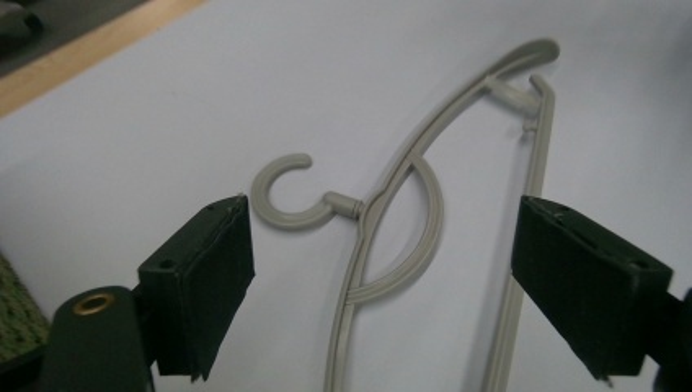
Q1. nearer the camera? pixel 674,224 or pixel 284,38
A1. pixel 674,224

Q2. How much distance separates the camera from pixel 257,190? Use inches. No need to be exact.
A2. 10 in

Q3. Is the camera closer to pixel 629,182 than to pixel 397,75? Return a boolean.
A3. true

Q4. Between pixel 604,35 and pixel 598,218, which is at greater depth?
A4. pixel 604,35

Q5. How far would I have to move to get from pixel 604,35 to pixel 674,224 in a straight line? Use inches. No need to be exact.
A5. 8 in

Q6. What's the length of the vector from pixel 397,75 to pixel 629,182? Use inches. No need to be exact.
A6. 8 in

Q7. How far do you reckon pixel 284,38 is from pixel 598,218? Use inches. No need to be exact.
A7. 12 in

